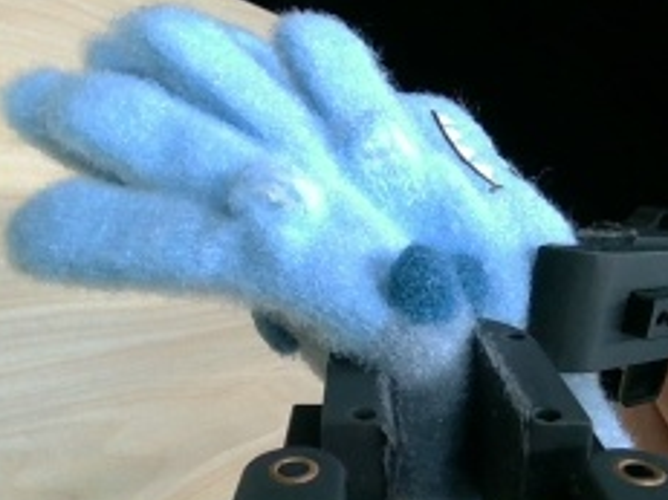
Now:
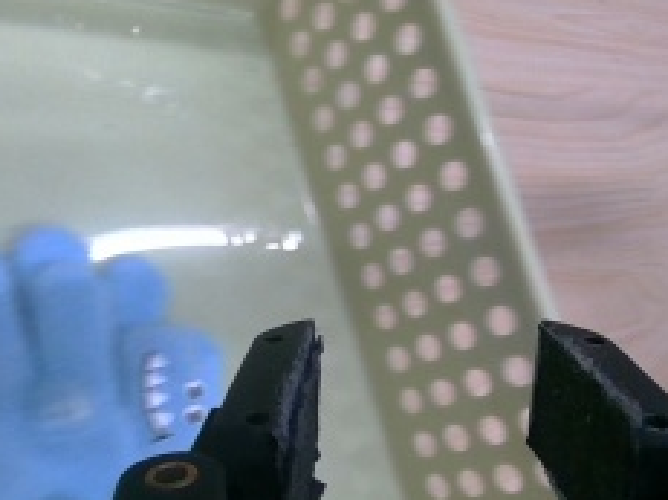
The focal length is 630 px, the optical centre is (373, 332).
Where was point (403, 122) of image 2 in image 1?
out of view
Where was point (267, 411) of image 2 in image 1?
on the gripper
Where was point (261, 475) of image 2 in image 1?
on the gripper
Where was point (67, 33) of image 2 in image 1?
out of view
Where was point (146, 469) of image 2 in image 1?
on the gripper
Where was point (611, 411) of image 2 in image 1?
on the gripper
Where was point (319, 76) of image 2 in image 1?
out of view
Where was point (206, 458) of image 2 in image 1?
on the gripper
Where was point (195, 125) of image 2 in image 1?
out of view
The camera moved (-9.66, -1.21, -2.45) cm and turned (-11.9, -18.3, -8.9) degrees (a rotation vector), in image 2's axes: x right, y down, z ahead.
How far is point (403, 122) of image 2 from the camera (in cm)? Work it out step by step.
Match in image 1: out of view, so can't triangulate
Depth by eye ≈ 19.8 cm
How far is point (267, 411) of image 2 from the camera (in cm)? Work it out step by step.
Match in image 1: it moves with the camera, so can't triangulate
Depth by eye ≈ 7.9 cm
